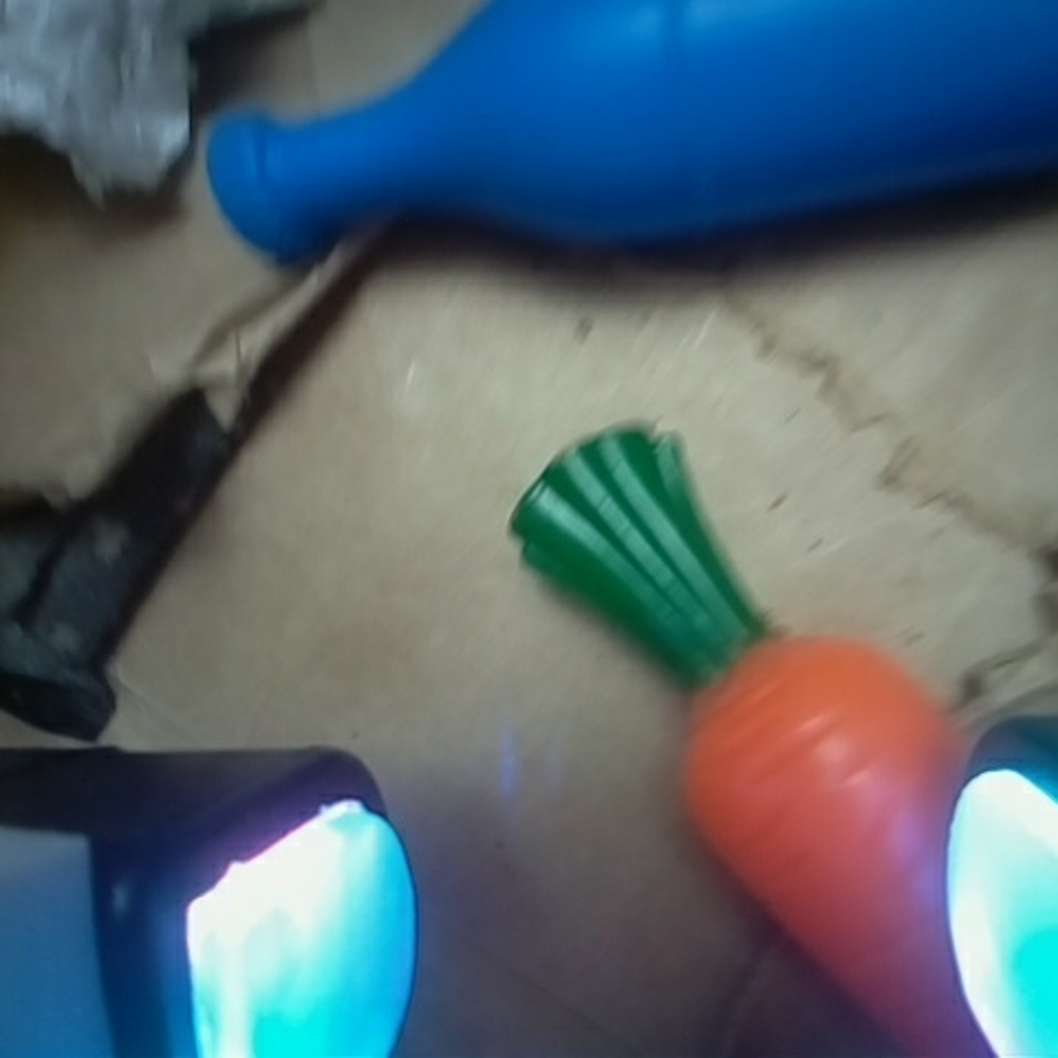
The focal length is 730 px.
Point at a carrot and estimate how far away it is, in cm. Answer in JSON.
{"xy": [825, 761], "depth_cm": 7.3}
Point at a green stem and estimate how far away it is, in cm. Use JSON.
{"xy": [609, 523], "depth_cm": 8.4}
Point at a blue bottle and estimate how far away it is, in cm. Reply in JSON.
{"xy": [574, 120], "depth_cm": 7.5}
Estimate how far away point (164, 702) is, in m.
0.10
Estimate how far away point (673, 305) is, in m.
0.10
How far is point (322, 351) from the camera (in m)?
0.10
